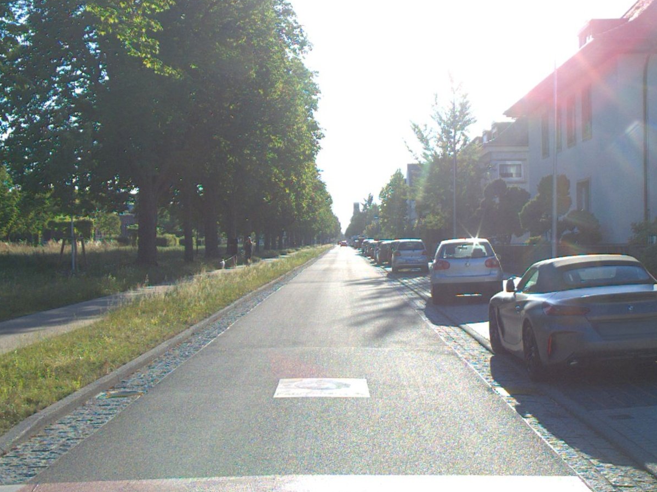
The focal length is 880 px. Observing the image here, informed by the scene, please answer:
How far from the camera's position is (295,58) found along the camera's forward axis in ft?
215

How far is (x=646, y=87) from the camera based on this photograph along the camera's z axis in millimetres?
30521

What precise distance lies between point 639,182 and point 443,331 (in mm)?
18198

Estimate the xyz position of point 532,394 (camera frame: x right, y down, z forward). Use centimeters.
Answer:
(214, 148, 919)

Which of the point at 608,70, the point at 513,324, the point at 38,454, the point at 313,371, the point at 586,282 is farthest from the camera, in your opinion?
the point at 608,70

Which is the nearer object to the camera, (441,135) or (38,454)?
(38,454)

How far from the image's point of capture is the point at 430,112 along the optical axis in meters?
56.9

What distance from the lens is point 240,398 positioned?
29.4 feet

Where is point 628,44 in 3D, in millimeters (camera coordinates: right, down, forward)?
(10179, -6501, 29664)

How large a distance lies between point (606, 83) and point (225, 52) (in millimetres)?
18839

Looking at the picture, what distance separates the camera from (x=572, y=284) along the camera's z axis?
9.85m

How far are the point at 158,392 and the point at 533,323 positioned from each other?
4.21 metres

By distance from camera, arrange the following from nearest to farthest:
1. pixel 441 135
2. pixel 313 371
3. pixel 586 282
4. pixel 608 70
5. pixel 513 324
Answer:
pixel 586 282, pixel 313 371, pixel 513 324, pixel 608 70, pixel 441 135

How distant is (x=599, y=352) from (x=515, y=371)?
176 cm

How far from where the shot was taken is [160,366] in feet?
38.0

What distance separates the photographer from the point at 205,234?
193 ft

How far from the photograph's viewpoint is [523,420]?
782 cm

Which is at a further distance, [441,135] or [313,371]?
[441,135]

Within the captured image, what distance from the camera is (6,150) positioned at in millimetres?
36216

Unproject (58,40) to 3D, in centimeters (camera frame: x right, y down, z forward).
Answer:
(-1054, -765, 3487)

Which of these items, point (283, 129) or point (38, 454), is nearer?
point (38, 454)

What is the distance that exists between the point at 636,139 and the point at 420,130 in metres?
28.3

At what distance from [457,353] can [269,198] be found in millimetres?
66498
